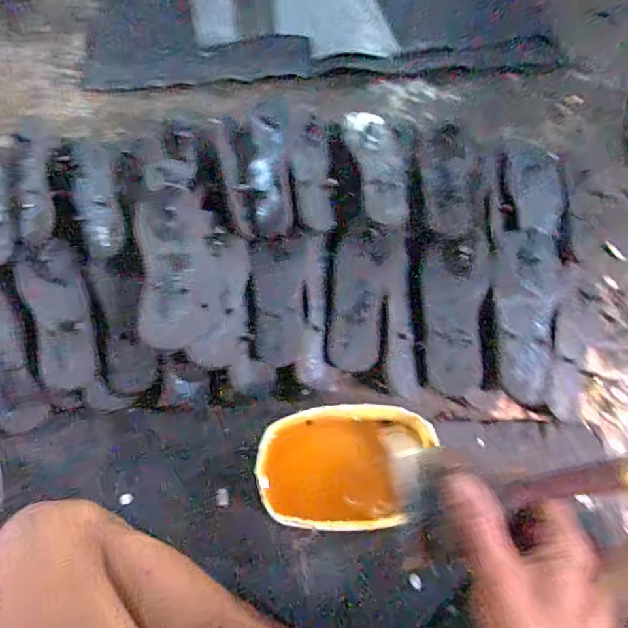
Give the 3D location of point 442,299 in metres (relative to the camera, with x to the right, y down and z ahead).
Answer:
(0.178, -0.021, 0.663)

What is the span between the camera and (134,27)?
1.06 metres

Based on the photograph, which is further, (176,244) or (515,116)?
(515,116)

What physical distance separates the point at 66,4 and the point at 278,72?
1.902ft

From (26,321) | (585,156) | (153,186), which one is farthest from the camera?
(585,156)

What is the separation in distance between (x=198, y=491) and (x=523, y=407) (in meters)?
0.43

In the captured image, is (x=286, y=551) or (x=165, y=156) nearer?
(x=286, y=551)

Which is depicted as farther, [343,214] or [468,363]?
[343,214]

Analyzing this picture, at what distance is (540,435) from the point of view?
2.060 feet

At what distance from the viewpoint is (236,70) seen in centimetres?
97.5

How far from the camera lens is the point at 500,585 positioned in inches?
12.75

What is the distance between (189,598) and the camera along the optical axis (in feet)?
1.57

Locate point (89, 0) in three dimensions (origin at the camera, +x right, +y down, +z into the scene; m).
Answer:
(-0.544, -0.760, 1.071)

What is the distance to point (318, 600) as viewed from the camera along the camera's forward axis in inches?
20.56

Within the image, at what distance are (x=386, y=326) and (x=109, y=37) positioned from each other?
0.97 metres

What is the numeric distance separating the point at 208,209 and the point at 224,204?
1.01 inches

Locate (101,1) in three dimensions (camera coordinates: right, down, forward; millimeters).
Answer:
(-516, -758, 1073)

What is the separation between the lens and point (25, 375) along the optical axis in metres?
0.59

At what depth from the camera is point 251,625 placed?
481mm

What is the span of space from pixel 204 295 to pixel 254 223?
143 mm

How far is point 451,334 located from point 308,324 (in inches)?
7.62

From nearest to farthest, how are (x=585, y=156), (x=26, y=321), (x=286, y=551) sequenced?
(x=286, y=551), (x=26, y=321), (x=585, y=156)

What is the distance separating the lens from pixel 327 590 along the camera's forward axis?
52.4 cm
